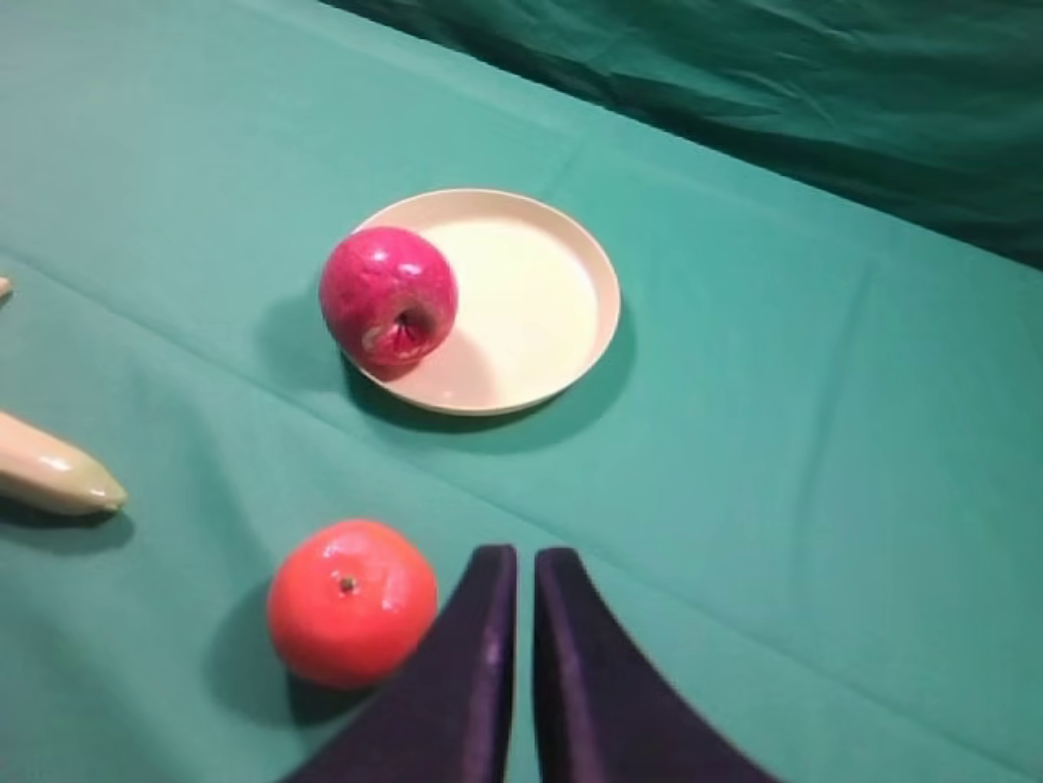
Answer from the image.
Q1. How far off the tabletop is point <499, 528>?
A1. 0.0 centimeters.

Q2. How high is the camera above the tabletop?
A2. 40.0 centimeters.

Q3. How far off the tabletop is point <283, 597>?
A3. 5.0 centimeters.

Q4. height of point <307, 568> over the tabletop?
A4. 5.5 centimeters.

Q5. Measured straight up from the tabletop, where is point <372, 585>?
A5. 5.4 centimeters.

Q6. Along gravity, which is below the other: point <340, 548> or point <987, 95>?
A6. Point <340, 548>.

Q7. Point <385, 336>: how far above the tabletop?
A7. 5.2 centimeters.

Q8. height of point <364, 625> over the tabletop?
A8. 5.2 centimeters.

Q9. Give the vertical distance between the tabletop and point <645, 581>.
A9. 0.0 centimeters.

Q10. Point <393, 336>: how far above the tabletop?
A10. 5.1 centimeters.

